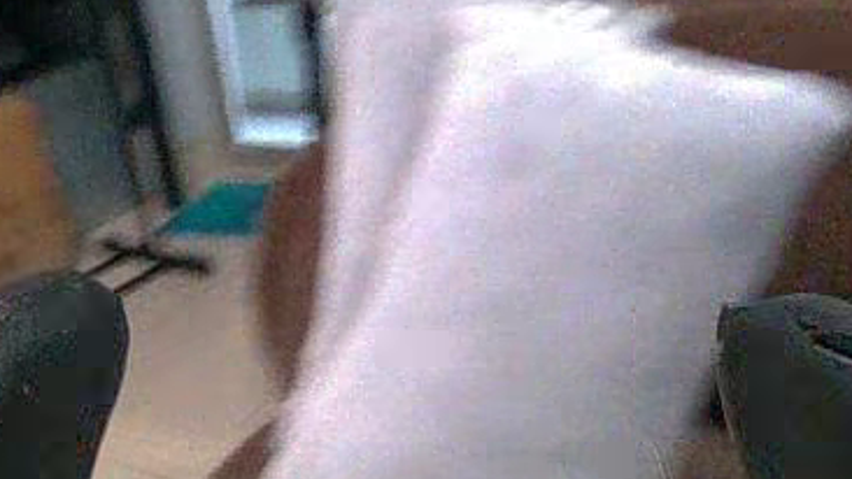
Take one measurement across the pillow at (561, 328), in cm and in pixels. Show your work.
True size ~ 22.9 cm
Endpoints: (377, 253), (705, 388)
Size in pixels = sqrt((705 - 377)**2 + (388 - 253)**2) = 355 px
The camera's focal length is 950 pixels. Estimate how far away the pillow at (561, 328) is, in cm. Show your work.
Distance = focal length * true size / size in pixels = 950 * 22.9 / 355 = 61.3 cm
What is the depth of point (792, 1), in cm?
84.1
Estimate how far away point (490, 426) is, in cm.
57.3
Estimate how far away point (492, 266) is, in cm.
59.3
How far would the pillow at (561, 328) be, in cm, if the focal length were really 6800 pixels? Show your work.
Distance = focal length * true size / size in pixels = 6800 * 22.9 / 355 = 438.6 cm
